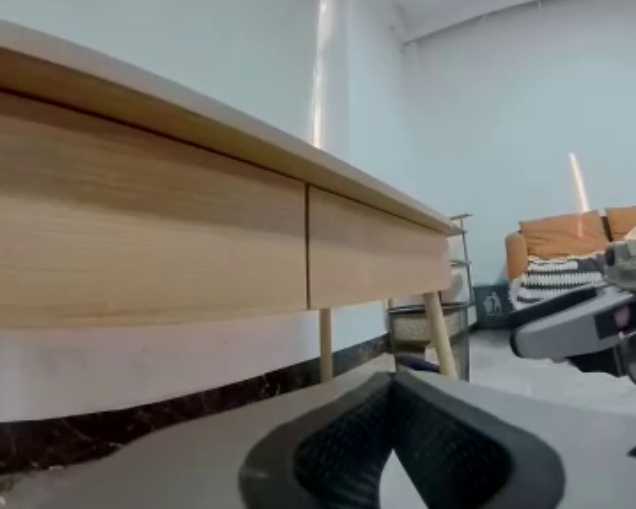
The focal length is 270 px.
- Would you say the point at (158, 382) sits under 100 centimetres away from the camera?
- Yes
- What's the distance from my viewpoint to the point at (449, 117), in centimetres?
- 190.0 centimetres
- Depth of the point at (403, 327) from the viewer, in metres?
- 1.242 metres
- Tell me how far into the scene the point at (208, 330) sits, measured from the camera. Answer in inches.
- 25.9 inches
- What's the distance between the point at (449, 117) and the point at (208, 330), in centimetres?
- 228.2 centimetres
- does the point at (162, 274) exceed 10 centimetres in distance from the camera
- Yes
